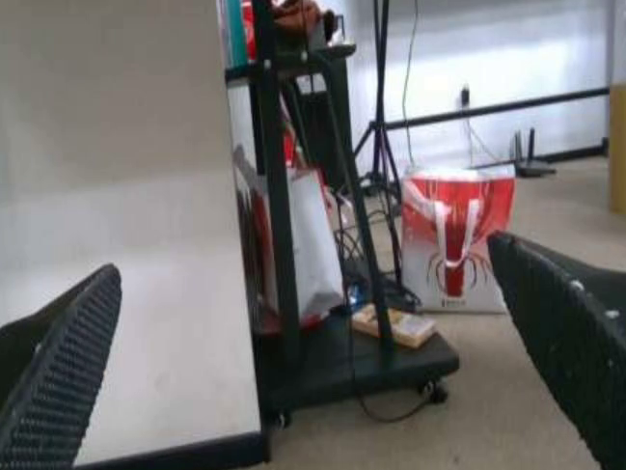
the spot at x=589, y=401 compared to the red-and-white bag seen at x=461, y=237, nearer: The spot at x=589, y=401.
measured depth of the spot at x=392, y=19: 2.90 meters.
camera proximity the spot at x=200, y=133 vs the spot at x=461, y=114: The spot at x=200, y=133.
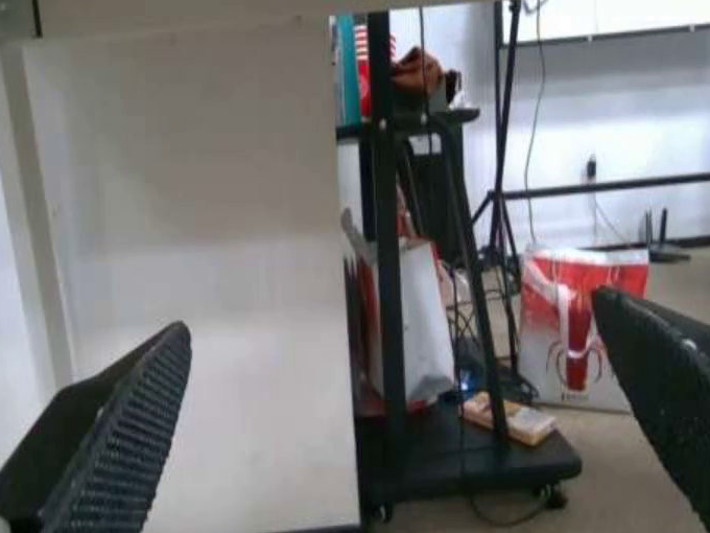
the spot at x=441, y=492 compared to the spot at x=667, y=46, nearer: The spot at x=441, y=492.
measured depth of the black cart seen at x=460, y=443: 1.02 meters.
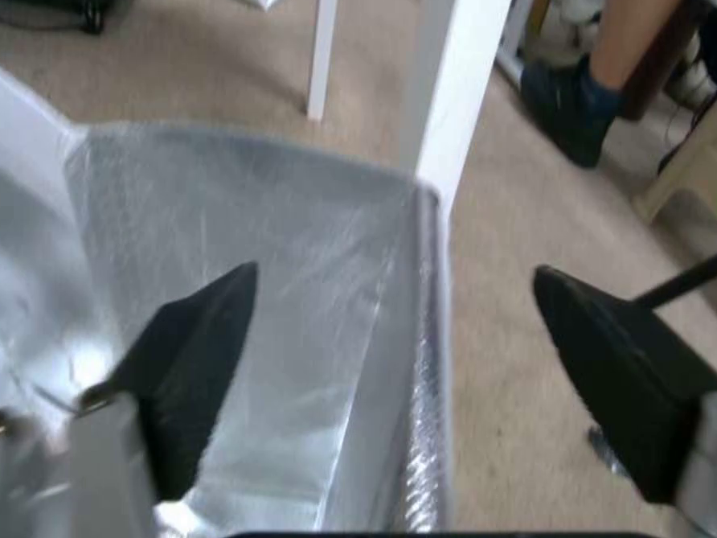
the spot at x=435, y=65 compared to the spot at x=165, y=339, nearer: The spot at x=165, y=339.
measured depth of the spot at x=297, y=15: 1.11 meters.
